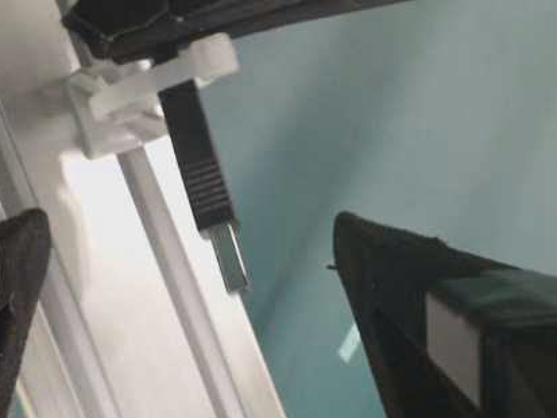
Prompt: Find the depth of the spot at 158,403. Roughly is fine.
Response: Around 19 centimeters.

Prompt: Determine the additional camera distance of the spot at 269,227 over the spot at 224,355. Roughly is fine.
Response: Around 5 centimeters.

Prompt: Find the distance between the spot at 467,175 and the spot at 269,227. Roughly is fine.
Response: Around 9 centimeters.

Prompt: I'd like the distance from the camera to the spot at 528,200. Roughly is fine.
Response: Around 33 centimeters.

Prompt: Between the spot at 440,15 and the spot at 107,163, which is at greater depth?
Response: The spot at 440,15.

